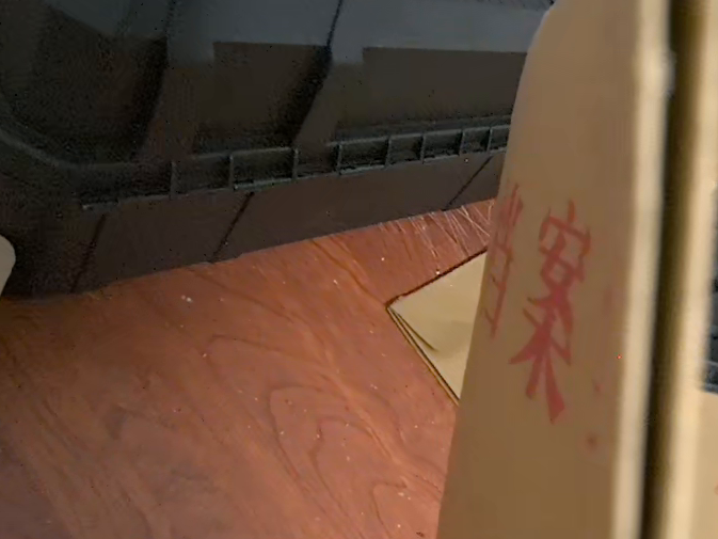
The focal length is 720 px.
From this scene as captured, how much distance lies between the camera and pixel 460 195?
541 mm

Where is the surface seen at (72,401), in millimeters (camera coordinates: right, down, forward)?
(-120, 56, 386)

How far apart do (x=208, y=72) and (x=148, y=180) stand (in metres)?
0.06

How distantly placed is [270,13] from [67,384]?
0.618ft

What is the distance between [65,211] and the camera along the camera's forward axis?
341mm

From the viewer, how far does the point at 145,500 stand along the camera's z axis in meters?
0.37

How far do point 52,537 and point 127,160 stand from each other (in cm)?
15.0

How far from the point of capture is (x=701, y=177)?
58 millimetres

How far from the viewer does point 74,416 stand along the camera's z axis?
38.3 cm

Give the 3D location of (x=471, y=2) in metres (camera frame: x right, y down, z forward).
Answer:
(0.060, -0.132, 0.379)

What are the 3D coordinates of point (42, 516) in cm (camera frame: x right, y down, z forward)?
(-12.1, 9.5, 35.6)

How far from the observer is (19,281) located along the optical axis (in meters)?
0.39

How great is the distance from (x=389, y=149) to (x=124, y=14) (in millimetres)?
155

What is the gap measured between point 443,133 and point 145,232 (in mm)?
159

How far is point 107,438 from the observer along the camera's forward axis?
38.2 centimetres

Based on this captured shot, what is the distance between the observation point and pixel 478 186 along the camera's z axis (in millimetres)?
540

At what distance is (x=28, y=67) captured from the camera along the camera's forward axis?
304 mm
